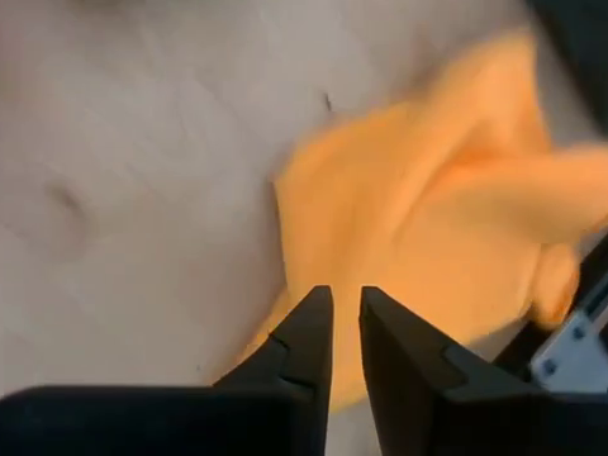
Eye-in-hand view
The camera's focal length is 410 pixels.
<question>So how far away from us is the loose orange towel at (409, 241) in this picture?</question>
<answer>approx. 19.6 cm</answer>
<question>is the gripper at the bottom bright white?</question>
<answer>no, it's black</answer>
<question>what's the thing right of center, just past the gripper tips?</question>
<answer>a crumpled orange cloth</answer>
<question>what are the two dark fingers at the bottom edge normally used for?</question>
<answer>gripping and picking things up</answer>
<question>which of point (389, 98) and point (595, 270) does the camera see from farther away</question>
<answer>point (595, 270)</answer>
